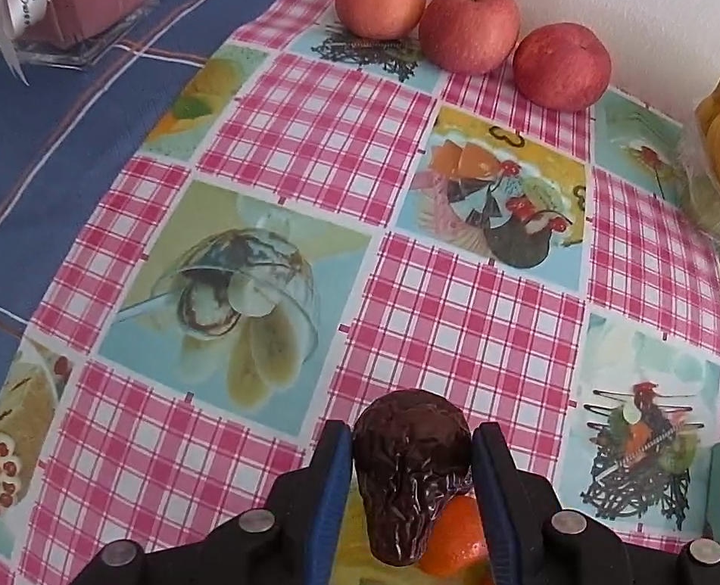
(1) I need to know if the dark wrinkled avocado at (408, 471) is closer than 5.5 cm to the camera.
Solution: No
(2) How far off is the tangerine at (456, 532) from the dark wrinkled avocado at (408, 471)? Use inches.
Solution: 3.0 in
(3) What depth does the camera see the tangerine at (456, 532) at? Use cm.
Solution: 16.5 cm
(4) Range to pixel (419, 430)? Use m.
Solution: 0.116 m
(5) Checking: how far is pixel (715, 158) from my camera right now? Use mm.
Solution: 250 mm
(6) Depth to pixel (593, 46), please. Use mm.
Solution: 288 mm
